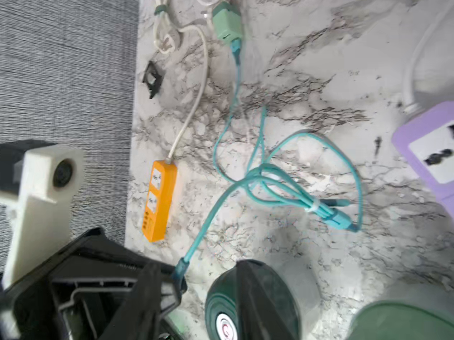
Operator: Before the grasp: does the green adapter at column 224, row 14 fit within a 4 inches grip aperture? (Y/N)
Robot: Y
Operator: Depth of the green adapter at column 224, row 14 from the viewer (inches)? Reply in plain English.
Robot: The camera is separated from the green adapter at column 224, row 14 by 13.8 inches.
